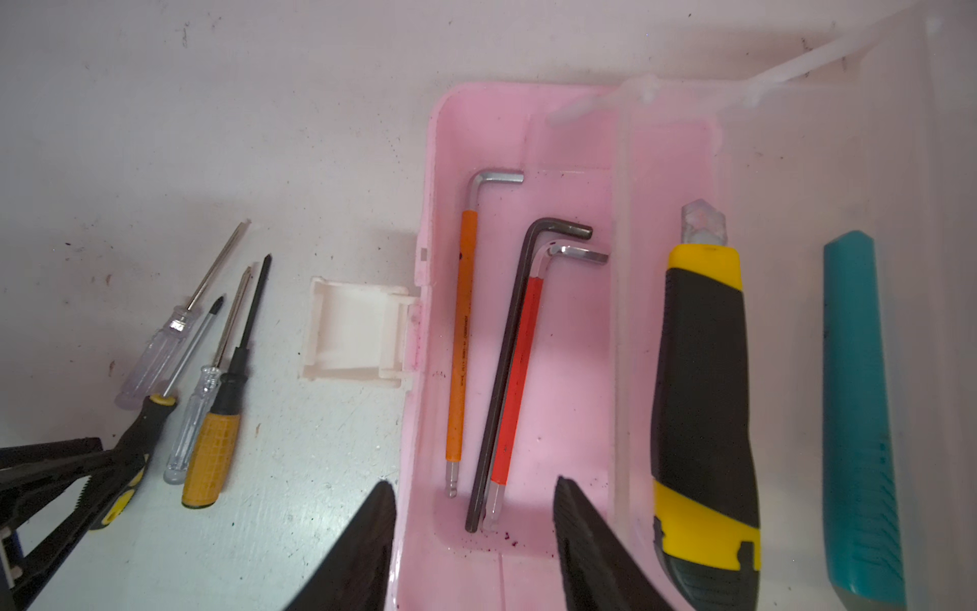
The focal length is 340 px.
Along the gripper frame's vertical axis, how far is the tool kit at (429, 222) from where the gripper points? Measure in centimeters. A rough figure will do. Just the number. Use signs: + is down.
-4
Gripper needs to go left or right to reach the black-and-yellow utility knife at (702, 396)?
right
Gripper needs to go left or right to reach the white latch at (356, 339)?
left
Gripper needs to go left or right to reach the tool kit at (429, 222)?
left
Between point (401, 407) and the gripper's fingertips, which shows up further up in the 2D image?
point (401, 407)
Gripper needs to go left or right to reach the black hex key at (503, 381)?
right
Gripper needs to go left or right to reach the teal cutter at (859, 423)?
right
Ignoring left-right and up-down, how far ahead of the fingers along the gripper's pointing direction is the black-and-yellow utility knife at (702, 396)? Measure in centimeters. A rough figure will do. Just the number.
5
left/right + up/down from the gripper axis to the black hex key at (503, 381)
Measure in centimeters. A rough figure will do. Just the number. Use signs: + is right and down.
[2, 6]
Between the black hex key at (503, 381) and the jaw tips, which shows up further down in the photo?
the jaw tips
